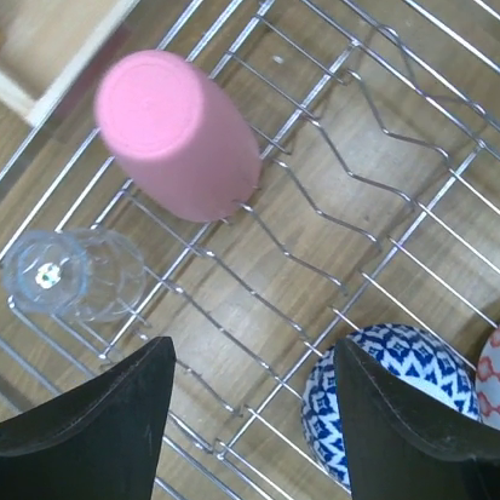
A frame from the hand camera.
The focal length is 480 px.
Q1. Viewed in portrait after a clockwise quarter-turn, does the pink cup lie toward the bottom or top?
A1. top

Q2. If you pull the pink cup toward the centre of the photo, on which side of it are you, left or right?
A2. right

